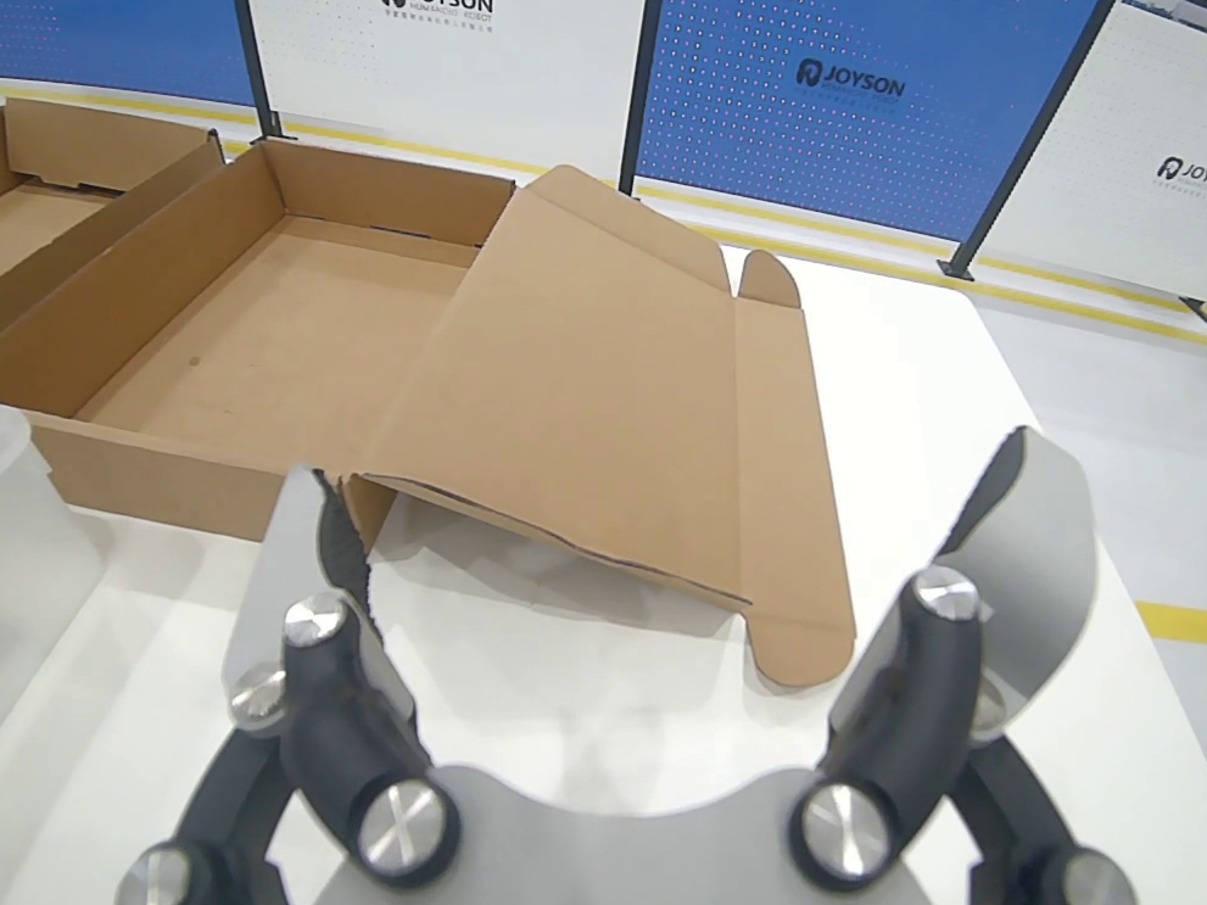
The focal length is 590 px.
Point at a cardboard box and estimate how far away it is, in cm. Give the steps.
Location: (574, 383)
Endpoints: (79, 273), (827, 464)
Apparent size = sqrt((827 - 79)^2 + (464 - 273)^2) = 772 px
Real size ≈ 48.1 cm
Depth = focal length * real size / apparent size = 590 * 48.1 / 772 = 36.8 cm
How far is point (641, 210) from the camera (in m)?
0.510
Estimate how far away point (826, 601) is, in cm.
32.3
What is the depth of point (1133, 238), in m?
2.328
